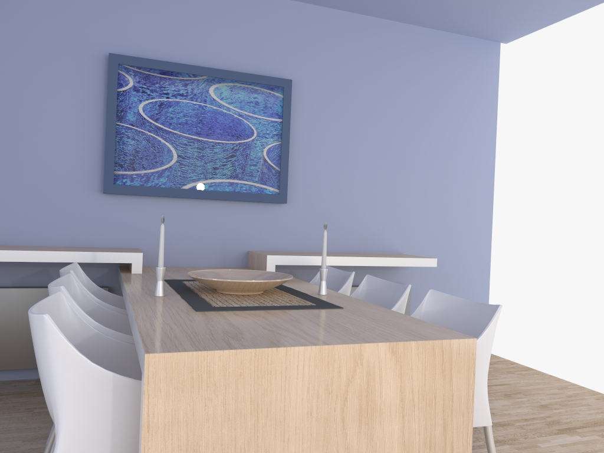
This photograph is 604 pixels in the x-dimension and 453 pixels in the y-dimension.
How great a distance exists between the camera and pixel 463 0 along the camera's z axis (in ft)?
12.3

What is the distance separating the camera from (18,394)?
301 centimetres

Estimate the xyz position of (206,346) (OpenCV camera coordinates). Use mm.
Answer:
(-253, 318, 1388)

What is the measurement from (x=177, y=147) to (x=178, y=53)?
2.14 feet

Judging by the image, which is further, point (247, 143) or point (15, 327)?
point (247, 143)

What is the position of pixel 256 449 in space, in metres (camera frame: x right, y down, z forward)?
(-0.12, 0.60, 1.39)

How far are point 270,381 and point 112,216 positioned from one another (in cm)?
241

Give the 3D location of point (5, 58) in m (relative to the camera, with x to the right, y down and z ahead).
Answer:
(-1.82, -1.03, 3.21)

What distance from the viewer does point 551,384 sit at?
3659mm

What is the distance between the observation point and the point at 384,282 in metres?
2.75

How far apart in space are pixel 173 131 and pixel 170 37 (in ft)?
2.14

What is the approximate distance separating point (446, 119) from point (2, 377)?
12.3 ft

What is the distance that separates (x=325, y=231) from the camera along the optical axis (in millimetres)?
2505

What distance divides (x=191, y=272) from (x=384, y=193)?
2113mm

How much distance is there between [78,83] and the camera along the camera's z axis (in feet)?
11.0

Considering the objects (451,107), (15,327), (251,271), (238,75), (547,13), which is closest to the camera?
(251,271)

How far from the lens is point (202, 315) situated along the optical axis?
1.84 metres

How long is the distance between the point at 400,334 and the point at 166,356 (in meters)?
0.74

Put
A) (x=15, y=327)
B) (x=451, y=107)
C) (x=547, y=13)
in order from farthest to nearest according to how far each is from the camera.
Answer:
(x=451, y=107) > (x=547, y=13) > (x=15, y=327)

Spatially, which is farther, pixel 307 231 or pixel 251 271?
pixel 307 231

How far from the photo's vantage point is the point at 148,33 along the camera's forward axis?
3510 millimetres

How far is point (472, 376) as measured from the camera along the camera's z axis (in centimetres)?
164

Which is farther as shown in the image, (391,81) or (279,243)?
(391,81)
